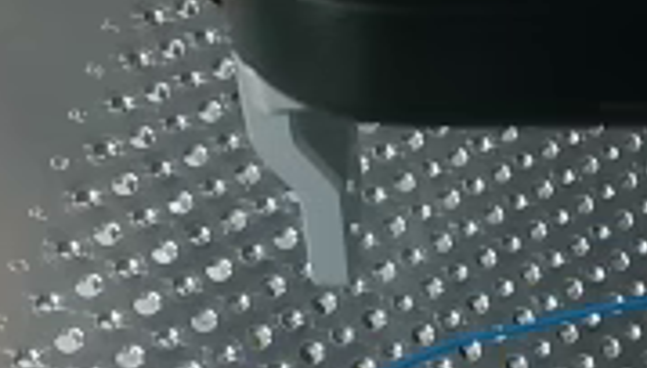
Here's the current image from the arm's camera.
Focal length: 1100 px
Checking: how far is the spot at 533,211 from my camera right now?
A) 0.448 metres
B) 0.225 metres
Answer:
A
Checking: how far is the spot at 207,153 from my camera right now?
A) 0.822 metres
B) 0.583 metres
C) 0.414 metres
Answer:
C
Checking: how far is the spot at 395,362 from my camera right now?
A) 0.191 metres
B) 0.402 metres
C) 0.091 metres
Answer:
B
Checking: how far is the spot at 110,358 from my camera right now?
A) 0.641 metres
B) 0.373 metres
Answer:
B
